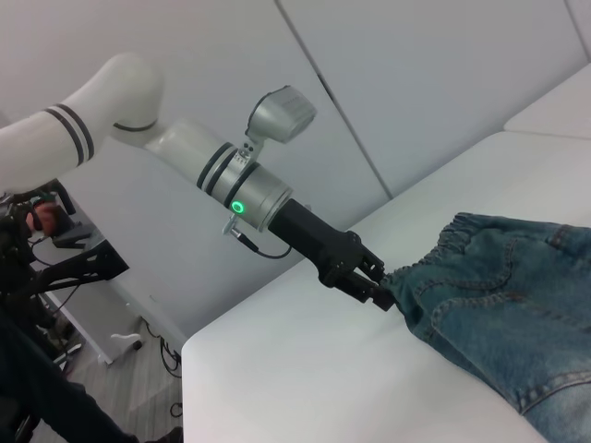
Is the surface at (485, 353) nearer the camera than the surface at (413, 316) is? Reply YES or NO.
YES
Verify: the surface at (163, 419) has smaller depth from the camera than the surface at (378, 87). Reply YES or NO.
NO
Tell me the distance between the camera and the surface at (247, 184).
52.4 centimetres
